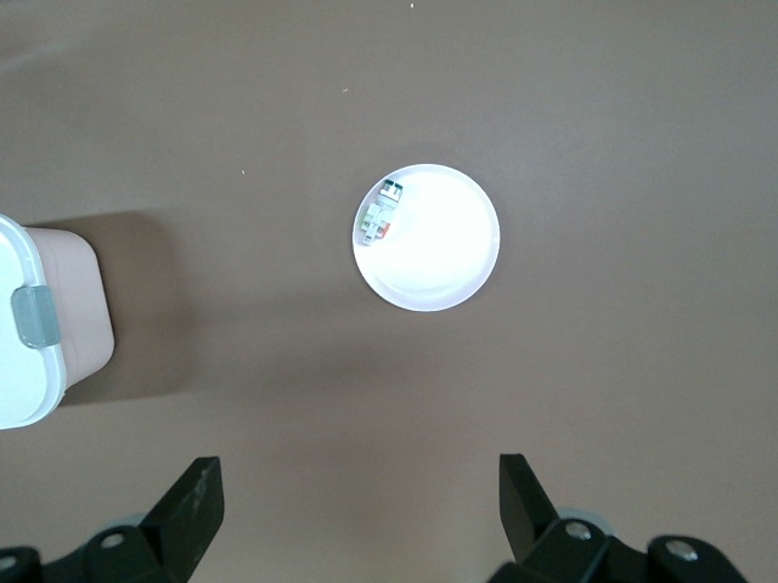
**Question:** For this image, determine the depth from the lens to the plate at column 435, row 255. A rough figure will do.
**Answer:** The estimated depth of the plate at column 435, row 255 from the camera is 61 cm.

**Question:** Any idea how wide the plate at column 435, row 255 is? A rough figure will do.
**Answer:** The span of the plate at column 435, row 255 from edge to edge is 18 cm.

